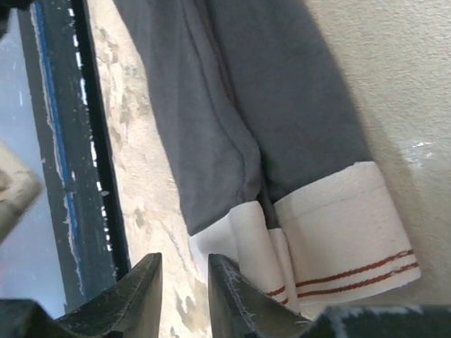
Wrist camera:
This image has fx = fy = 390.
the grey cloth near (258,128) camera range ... 15 centimetres
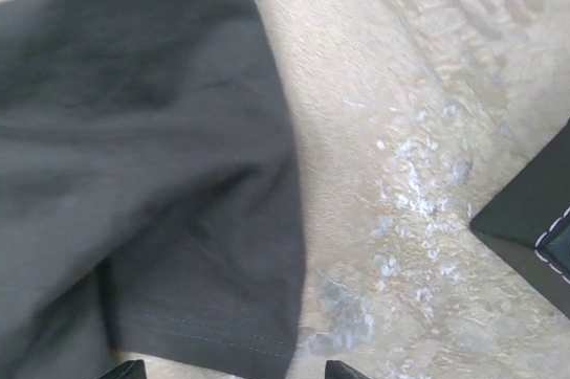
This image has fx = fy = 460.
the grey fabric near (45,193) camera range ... 15 centimetres
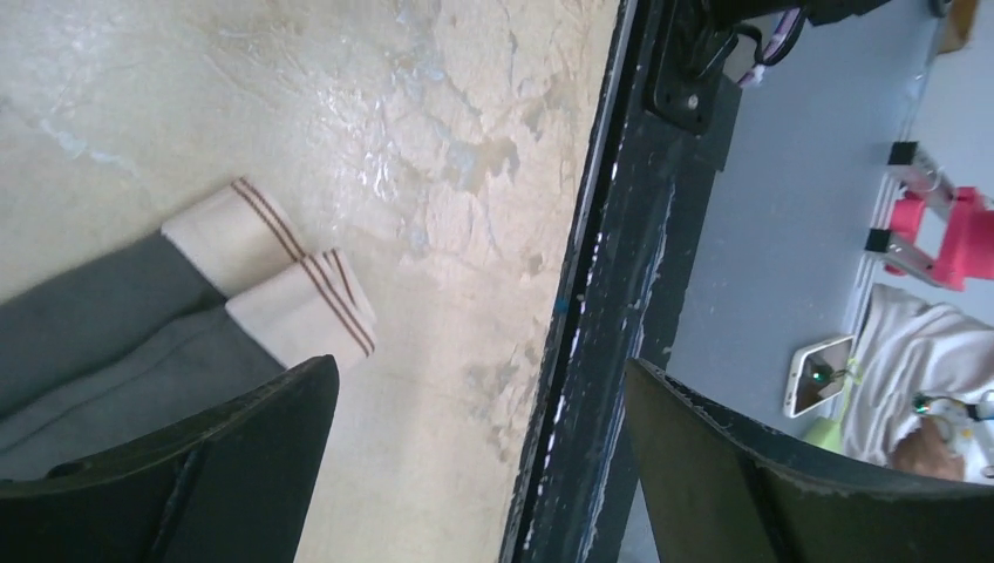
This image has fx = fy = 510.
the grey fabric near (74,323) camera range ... 17 centimetres
